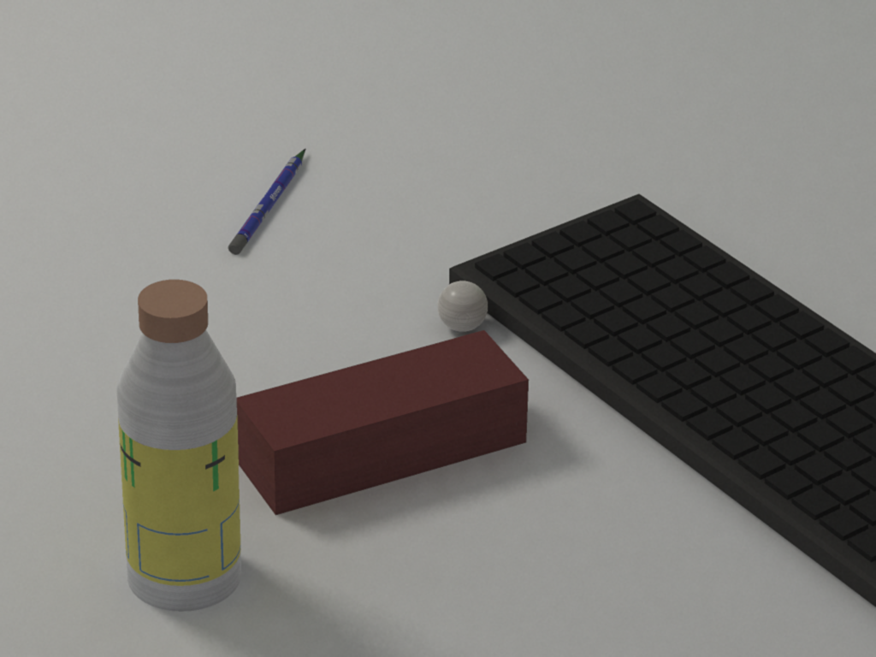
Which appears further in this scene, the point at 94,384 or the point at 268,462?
the point at 94,384

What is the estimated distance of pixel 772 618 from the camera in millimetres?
1313

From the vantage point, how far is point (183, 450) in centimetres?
126.0

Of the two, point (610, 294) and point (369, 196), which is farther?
point (369, 196)

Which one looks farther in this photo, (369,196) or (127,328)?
(369,196)

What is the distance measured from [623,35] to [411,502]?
483mm

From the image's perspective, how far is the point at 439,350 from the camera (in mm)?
1418

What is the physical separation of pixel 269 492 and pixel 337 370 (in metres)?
0.07

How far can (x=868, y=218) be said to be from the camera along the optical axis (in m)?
1.60

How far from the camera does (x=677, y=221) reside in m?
1.56

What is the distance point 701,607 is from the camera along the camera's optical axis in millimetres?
1319

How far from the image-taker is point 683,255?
1.53 metres

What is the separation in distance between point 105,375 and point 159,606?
186 mm

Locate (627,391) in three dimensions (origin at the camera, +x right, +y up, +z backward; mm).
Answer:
(94, -31, -1433)

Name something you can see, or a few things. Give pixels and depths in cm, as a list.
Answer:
- ball [462,306]: 148.2 cm
- keyboard [706,368]: 144.8 cm

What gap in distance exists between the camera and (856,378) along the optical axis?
1.44 m

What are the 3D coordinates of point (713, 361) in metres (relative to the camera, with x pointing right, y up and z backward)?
(0.138, -0.016, -1.451)

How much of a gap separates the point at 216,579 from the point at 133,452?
0.257ft
